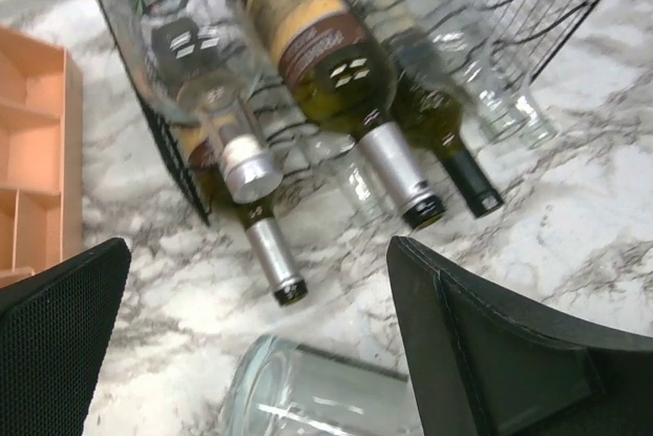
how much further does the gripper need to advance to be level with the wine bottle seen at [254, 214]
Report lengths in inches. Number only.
5.8

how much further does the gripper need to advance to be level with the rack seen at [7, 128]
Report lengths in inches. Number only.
9.6

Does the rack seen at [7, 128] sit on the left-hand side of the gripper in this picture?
Yes

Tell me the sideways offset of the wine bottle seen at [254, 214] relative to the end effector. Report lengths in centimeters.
left by 1.2

